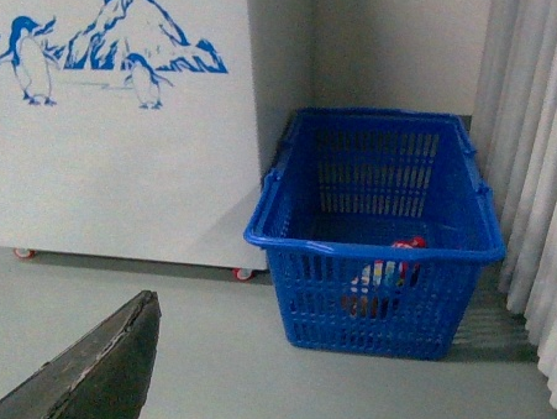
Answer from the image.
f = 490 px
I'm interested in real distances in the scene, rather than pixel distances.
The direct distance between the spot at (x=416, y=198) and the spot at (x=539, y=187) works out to 35.0 centimeters.
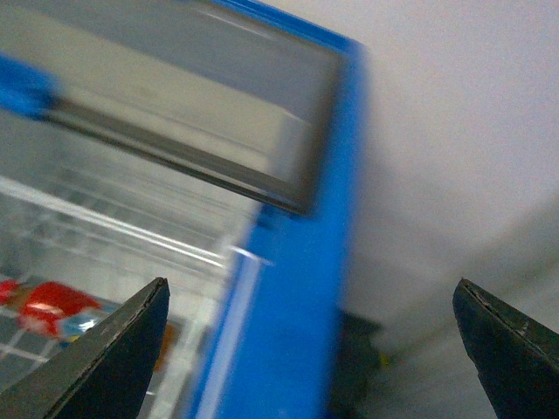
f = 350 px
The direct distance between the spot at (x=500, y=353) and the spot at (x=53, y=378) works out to 9.7 centimeters.
